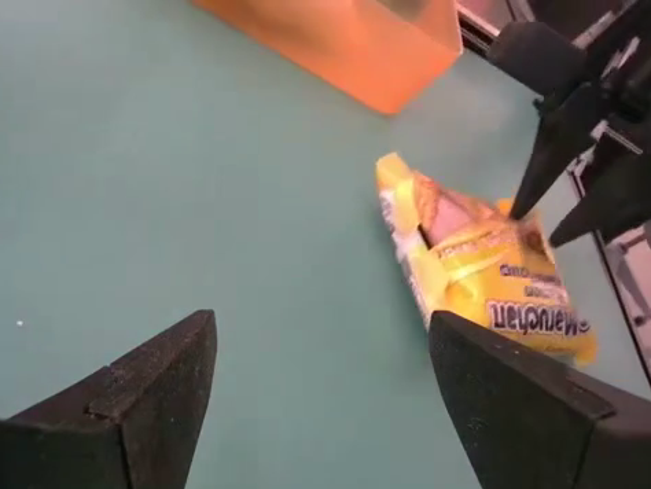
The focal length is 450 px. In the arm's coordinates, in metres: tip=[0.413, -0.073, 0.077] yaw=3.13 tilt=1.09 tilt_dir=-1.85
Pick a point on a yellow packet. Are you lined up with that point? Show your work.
Yellow packet: at (482, 274)
Going straight down, the gripper lands at: (223, 414)
Error right in the picture ~ 0.108 m
Error up in the picture ~ 0.069 m
Picture right, in the arm's axes = (cos(yaw), sin(yaw)) = (cos(3.13), sin(3.13)) = (-1.000, 0.012)
Picture up, in the arm's axes = (-sin(yaw), cos(yaw)) = (-0.012, -1.000)
Move = error right * picture right + error up * picture up = 0.108 * (-1.000, 0.012) + 0.069 * (-0.012, -1.000) = (-0.109, -0.068) m
New position = tip + move = (0.413, -0.073) + (-0.109, -0.068) = (0.304, -0.141) m
Length of the move = sqrt((-0.109)**2 + (-0.068)**2) = 0.128 m
Lined up (within 0.02 m)? 0.128 >= 0.02, so no
